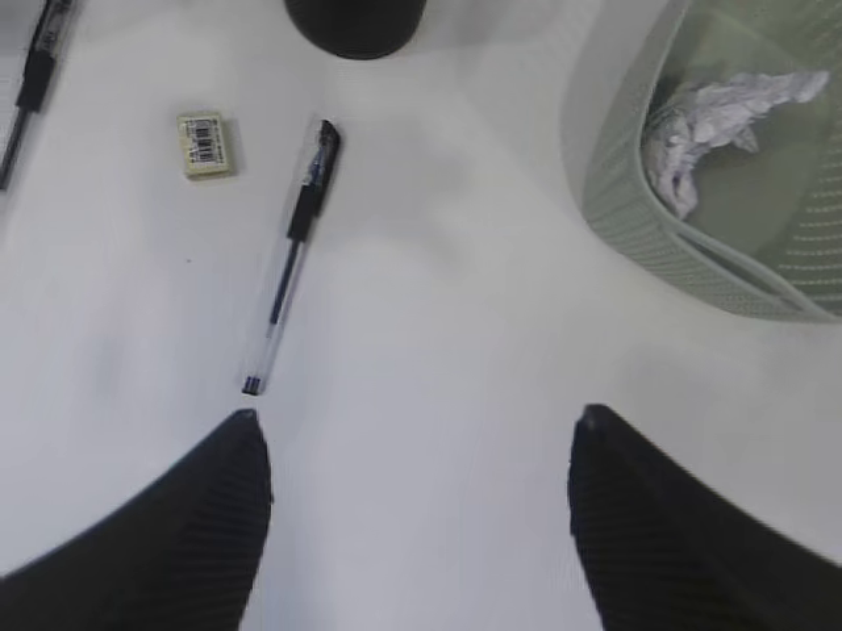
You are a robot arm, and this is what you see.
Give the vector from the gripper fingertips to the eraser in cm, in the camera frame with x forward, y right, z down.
21.2, -11.1, -10.1
